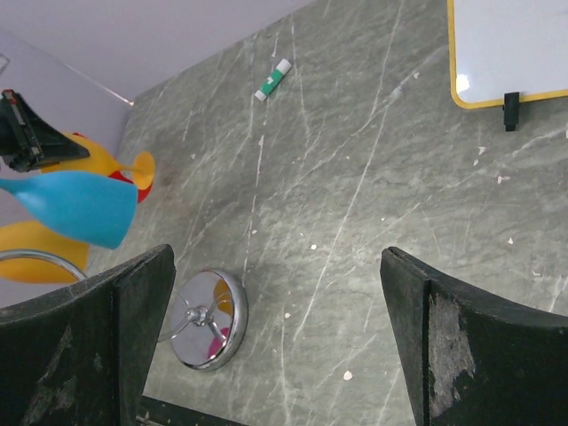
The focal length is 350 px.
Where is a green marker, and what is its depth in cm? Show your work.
Position in the image: (285, 66)
Opposite edges: (258, 99), (288, 61)
Apparent span = √((288 - 258)² + (99 - 61)²) = 48 px
True span ≈ 8.3 cm
Distance from the camera = focal length · true span / apparent span = 350 · 8.3 / 48 = 60.5 cm
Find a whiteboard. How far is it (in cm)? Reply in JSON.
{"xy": [508, 43], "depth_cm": 34.3}
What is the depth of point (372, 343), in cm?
37.6
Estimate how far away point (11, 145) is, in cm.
46.4
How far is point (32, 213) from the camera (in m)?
0.354
